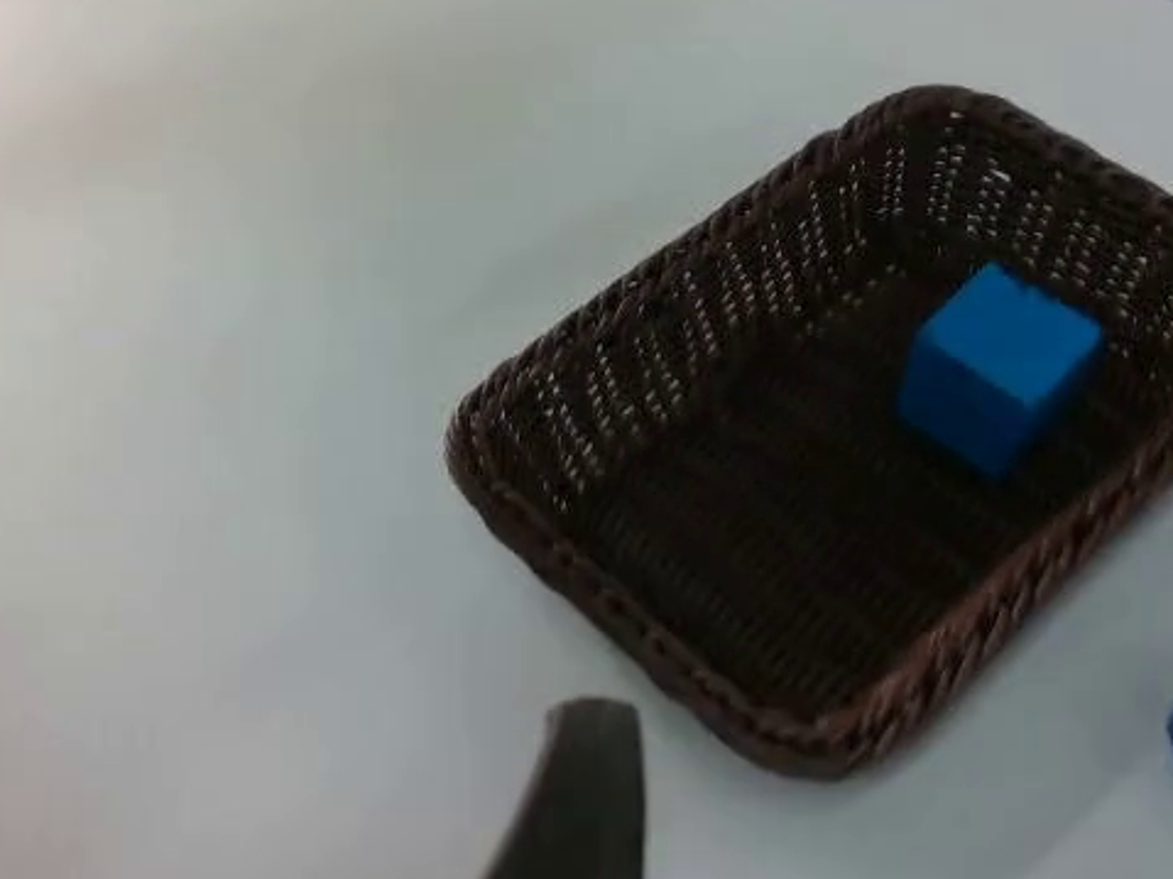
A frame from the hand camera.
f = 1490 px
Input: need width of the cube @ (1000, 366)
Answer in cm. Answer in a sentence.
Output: The real width of the cube @ (1000, 366) is roughly 5.6 centimetres.
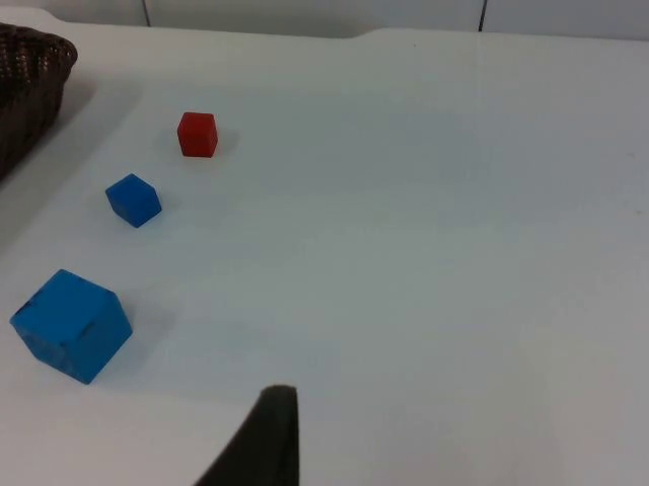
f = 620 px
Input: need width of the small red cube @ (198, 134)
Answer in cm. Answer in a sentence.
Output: The real width of the small red cube @ (198, 134) is roughly 3.7 centimetres.
